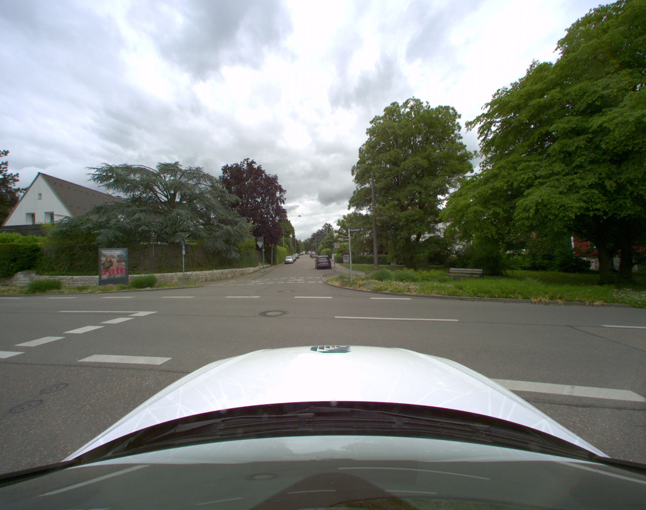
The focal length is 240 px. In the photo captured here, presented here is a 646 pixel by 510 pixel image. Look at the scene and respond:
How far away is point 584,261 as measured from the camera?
2412cm

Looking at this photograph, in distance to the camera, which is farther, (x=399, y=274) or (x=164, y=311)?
(x=399, y=274)

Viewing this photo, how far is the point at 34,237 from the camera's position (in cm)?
2018

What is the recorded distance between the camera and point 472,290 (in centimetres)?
904

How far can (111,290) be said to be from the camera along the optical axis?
13.9m

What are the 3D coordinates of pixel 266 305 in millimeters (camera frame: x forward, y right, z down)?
(8110, -1866, 1657)

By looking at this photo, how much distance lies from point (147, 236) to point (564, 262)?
125 ft

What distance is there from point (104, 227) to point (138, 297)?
37.1 feet

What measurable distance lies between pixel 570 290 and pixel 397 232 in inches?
581

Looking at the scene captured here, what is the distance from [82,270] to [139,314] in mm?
15974

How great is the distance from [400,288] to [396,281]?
1.57 meters

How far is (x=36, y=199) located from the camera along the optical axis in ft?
88.2

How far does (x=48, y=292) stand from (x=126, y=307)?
9063 millimetres

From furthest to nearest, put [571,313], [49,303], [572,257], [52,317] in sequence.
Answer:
[572,257], [49,303], [52,317], [571,313]

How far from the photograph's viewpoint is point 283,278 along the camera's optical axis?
751 inches

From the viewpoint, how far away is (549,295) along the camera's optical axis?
27.6 ft

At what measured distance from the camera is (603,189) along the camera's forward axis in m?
9.45

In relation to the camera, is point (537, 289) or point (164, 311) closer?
point (164, 311)

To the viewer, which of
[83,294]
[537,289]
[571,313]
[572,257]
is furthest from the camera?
[572,257]

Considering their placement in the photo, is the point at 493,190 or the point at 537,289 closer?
the point at 537,289

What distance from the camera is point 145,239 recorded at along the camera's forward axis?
2011 cm

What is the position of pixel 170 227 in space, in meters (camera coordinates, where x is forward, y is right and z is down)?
(18.87, -11.69, -2.10)

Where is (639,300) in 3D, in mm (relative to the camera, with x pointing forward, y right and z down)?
(7792, 10362, 1460)
